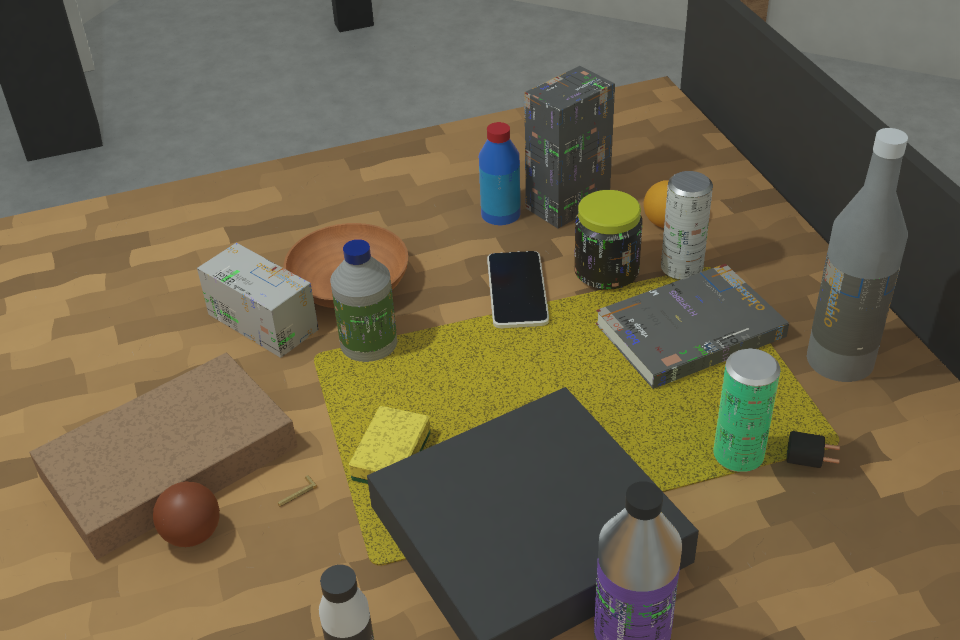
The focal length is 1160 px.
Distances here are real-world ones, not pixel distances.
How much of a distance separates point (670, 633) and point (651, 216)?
25.07 inches

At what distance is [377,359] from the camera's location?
4.476 ft

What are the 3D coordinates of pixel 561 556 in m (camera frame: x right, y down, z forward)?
(0.076, 0.220, 1.081)

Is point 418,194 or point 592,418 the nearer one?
point 592,418

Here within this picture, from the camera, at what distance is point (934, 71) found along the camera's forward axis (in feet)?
11.521

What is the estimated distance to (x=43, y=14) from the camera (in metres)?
3.086

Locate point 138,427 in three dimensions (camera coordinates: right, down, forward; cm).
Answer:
(-36.5, 11.5, 124.1)

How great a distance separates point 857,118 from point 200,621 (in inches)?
37.91

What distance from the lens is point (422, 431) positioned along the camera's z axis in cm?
124.2

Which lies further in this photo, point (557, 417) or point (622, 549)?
point (557, 417)

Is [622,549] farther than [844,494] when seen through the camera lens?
No

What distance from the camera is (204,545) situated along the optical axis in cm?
117.1

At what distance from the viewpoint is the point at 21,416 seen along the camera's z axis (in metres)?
1.319

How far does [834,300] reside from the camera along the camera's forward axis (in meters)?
1.254

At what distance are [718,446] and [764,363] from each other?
0.377 feet

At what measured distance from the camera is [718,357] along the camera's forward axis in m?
1.334

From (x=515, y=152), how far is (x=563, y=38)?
2.384 metres
